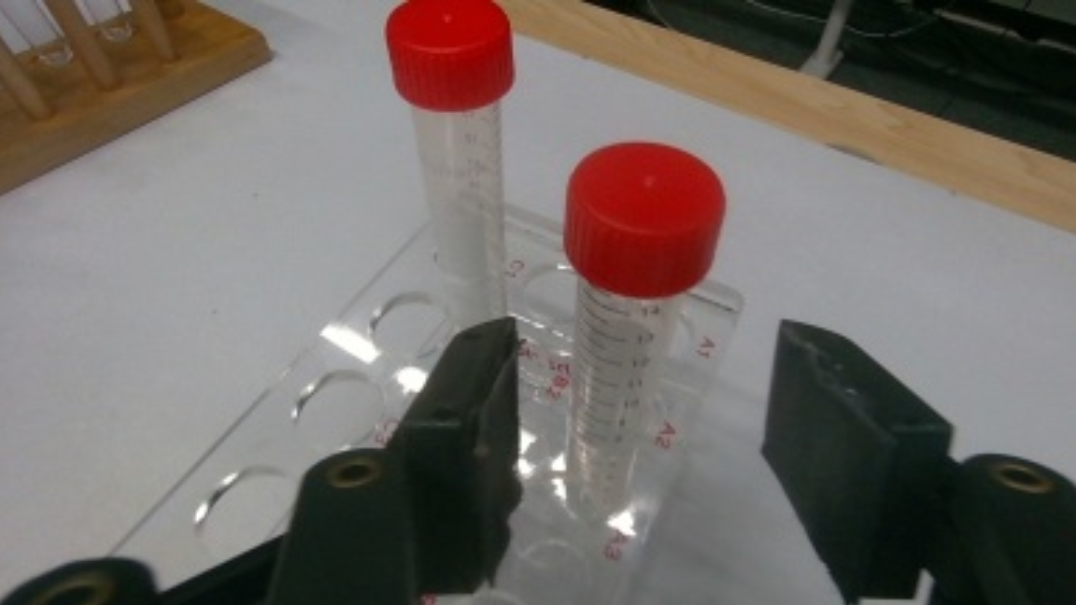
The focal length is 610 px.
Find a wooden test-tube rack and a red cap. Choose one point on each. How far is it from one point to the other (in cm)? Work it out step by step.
Wooden test-tube rack: pixel (71, 105), depth: about 26.0 cm
Red cap: pixel (645, 208), depth: about 7.6 cm
Gap across the image: about 24.3 cm
Depth gap = 26.0 - 7.6 = 18.4 cm
Distance = sqrt(gap across the image^2 + depth gap^2) = sqrt(24.3^2 + 18.4^2) = 30.5 cm
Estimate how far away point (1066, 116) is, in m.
1.433
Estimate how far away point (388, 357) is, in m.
0.131
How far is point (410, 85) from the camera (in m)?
0.102
